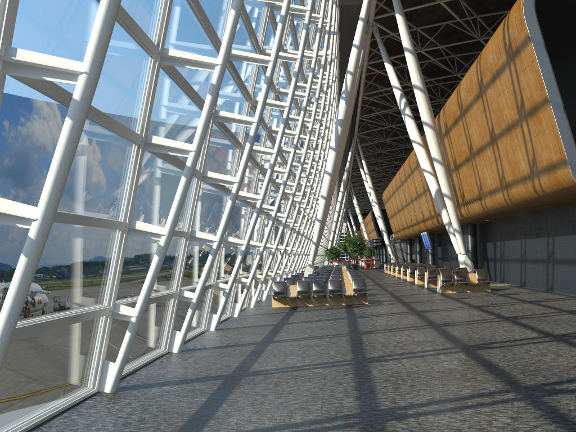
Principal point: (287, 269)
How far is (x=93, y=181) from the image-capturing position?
18.1ft

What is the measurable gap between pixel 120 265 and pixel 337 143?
59.2 ft

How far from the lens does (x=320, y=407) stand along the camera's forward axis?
17.8 ft

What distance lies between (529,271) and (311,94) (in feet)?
40.9

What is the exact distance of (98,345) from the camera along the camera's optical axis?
21.3 ft

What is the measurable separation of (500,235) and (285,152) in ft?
40.5

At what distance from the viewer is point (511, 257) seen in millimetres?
22215

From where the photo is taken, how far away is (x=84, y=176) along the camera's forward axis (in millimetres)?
5317

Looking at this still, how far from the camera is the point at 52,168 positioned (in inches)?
144

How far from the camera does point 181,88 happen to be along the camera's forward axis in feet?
24.5

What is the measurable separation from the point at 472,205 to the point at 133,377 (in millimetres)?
17929

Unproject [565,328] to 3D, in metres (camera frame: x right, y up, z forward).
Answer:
(5.55, -1.17, 9.91)

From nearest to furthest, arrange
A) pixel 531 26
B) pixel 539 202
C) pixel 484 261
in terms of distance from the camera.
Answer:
1. pixel 531 26
2. pixel 539 202
3. pixel 484 261

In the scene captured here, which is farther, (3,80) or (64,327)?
(64,327)

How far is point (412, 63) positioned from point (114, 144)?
761 inches

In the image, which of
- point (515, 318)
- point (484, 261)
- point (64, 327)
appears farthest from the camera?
point (484, 261)

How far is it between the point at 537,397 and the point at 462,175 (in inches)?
697

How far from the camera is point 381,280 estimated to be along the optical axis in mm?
31029

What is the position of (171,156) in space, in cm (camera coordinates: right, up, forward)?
(-174, 170, 744)

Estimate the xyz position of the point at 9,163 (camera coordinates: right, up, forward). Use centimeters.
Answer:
(-232, 88, 413)

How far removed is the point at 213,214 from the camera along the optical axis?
1070 cm

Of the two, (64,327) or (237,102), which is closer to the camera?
(64,327)

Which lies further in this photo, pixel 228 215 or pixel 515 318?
pixel 515 318
